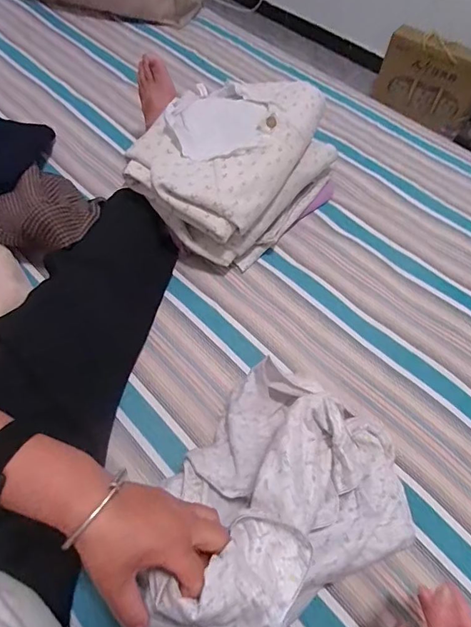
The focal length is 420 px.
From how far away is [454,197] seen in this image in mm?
840

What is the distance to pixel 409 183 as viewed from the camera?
84.2 cm

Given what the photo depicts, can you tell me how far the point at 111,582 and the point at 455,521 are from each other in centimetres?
41.9

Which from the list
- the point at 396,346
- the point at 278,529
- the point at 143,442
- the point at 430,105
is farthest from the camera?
the point at 430,105

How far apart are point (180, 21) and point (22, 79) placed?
507 millimetres

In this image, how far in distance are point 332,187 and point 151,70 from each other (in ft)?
1.308

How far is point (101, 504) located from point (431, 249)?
2.280 ft

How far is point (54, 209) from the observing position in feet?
2.079

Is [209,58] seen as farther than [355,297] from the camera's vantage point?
Yes

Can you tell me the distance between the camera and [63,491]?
32.8 centimetres

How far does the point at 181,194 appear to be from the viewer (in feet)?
1.974

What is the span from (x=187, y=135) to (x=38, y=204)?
10.06 inches

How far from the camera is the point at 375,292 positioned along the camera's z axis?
2.269 ft

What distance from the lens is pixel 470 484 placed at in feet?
1.749

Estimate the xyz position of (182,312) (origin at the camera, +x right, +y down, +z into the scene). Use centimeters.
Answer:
(-8.0, -0.3, 64.3)

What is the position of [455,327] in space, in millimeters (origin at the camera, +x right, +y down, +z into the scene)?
(348, 21, 650)

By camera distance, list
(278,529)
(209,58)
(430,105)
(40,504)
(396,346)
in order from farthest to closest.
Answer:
(430,105), (209,58), (396,346), (278,529), (40,504)

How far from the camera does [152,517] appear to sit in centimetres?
34.2

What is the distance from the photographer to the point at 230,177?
624 mm

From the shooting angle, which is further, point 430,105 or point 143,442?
point 430,105

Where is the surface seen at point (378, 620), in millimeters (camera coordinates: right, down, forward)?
(153, 327, 455)

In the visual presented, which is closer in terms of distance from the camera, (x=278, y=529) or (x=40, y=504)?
(x=40, y=504)
